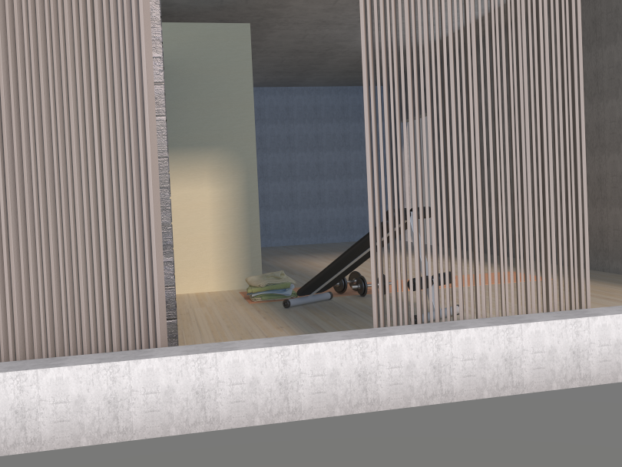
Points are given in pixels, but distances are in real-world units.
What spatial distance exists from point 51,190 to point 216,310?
8.86ft

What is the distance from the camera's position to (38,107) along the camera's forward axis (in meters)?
2.72

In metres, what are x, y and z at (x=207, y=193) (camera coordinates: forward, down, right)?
(6.38, -0.38, -0.97)

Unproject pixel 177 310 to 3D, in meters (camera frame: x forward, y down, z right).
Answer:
(5.41, 0.61, -1.06)

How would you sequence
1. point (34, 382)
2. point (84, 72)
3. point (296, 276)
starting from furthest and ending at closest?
1. point (296, 276)
2. point (84, 72)
3. point (34, 382)

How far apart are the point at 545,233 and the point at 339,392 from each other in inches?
50.4

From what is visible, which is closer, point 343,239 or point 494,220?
point 494,220

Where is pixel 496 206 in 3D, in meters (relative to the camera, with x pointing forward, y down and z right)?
(8.53, -0.34, 2.32)

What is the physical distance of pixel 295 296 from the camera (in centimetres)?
574

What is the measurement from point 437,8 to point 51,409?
234 cm

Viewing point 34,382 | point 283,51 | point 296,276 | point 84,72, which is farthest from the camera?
point 283,51

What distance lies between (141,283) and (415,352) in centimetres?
118

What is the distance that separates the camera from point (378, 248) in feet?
10.0

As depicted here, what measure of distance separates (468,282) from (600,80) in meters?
2.30

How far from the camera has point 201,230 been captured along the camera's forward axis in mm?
6379

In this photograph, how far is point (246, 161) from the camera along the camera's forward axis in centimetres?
644

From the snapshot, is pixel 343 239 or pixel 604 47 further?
pixel 343 239

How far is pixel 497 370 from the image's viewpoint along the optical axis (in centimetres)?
298

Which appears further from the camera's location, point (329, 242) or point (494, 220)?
point (329, 242)

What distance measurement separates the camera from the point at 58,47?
2736mm

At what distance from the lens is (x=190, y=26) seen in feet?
20.6

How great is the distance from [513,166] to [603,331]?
848 millimetres

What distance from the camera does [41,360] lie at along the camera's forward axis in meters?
2.70
